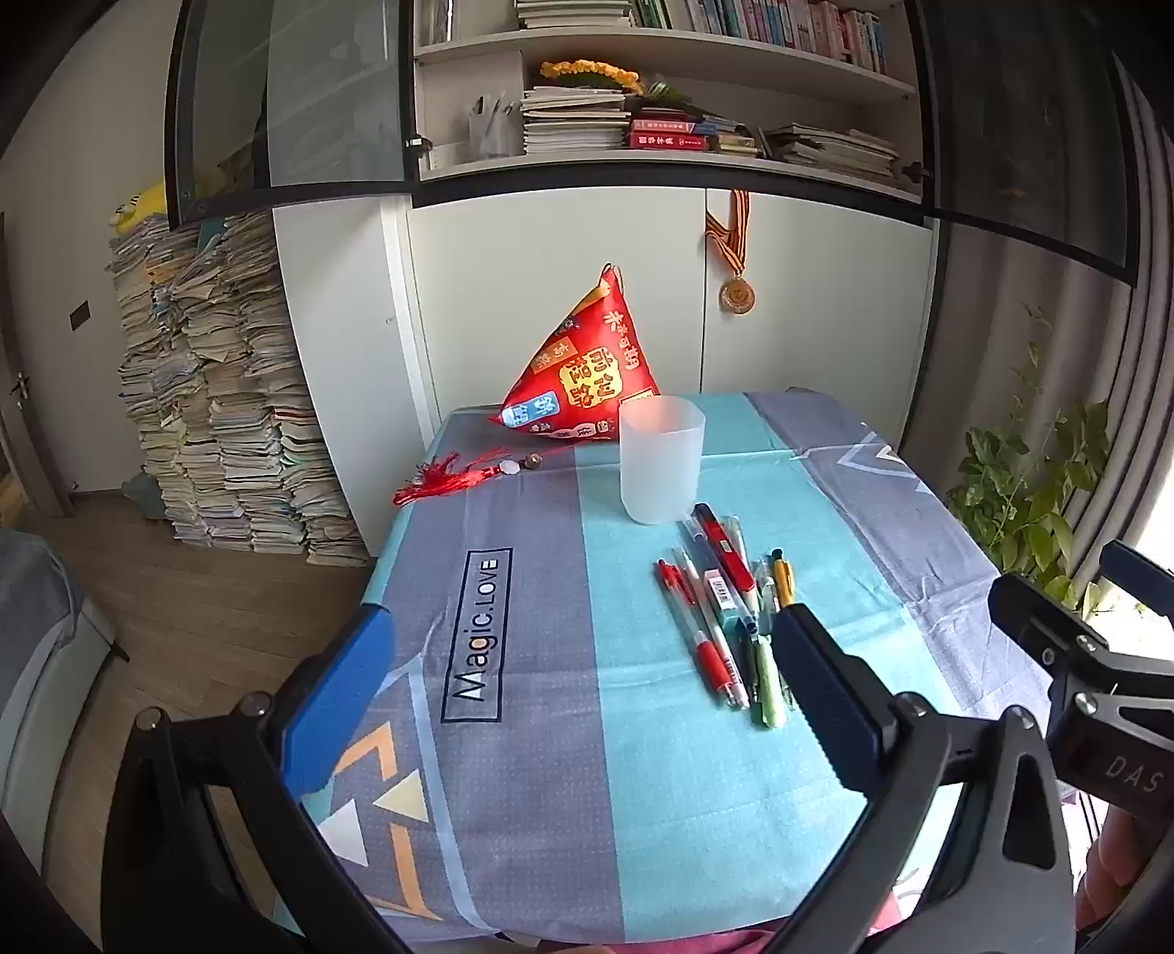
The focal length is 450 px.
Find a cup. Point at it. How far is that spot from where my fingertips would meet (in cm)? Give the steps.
Where the fingertips would meet: pixel (588, 596), depth: about 13.1 cm
Cup: pixel (650, 488), depth: about 37.8 cm
Ahead = object depth - fingertip depth = 37.8 - 13.1 = 24.7 cm
Right of the fingertips: about 5.1 cm
Down from the fingertips: about -2.7 cm
Distance = sqrt(ahead^2 + right^2 + down^2) = sqrt(24.7^2 + 5.1^2 + (-2.7)^2) = 25.4 cm
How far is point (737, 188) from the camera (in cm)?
63.8
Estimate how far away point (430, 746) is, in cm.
22.5
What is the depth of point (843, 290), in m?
0.720
